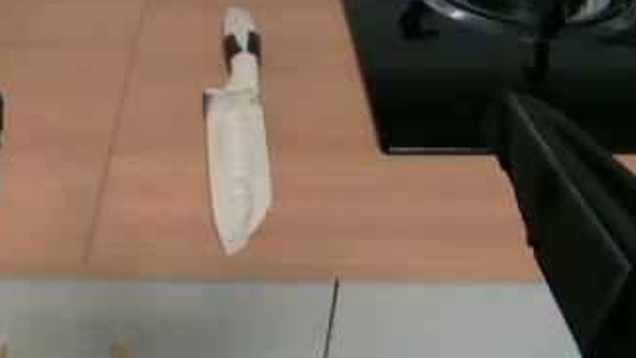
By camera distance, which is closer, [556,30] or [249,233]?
[249,233]

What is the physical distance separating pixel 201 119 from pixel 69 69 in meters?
0.135

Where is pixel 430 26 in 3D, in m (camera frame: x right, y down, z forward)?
(0.100, -0.140, 0.602)

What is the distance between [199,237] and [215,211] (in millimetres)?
20

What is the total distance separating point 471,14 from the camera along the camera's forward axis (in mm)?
618

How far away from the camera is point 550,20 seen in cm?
61.4

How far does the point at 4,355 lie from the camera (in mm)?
479

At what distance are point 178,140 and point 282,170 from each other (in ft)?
0.271

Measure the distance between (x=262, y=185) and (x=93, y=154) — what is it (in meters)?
0.131

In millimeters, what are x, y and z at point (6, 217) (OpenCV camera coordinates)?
(-208, 27, 405)

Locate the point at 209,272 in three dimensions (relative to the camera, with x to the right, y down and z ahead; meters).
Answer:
(-0.069, 0.059, 0.407)

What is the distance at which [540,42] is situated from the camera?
23.34 inches

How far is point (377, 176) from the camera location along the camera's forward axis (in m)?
0.462

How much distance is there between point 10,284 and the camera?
40.6 centimetres

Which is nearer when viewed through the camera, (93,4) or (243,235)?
(243,235)

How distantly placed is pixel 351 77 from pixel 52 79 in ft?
0.830

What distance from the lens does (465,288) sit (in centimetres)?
47.0

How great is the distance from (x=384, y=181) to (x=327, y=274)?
8.0 cm

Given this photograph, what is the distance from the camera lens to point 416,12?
615mm

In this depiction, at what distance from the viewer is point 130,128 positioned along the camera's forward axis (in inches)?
18.73
